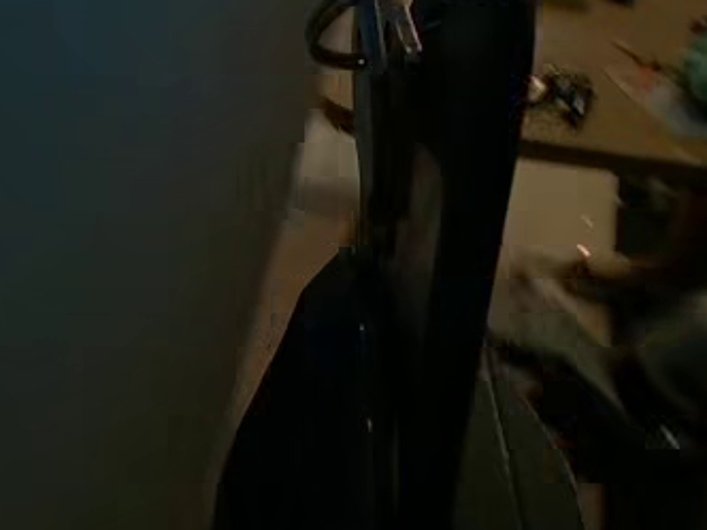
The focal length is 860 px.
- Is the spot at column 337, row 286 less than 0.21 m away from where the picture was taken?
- Yes.
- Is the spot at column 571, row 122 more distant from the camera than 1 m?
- No.
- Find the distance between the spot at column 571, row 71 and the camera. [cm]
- I'd say 71.5 cm.
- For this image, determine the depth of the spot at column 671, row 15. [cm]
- Close to 90.4 cm.
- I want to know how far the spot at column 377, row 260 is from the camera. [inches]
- Estimated at 3.5 in.
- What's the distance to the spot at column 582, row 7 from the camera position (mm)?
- The depth is 856 mm.
